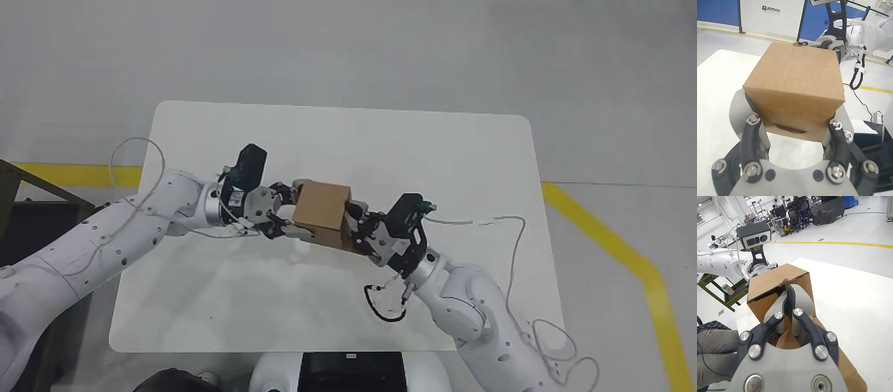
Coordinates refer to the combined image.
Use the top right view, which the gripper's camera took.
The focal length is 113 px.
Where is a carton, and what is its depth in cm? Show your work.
Pixel: (794, 83)
Edges: (744, 82), (845, 99)
Apparent size = √((845 − 744)² + (99 − 82)²) = 102 px
Physical size ≈ 7.6 cm
Depth = focal length × physical size ÷ apparent size = 113 × 7.6 ÷ 102 = 8.4 cm
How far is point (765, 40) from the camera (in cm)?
260.2
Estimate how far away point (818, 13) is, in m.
2.489
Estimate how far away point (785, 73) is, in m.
0.094
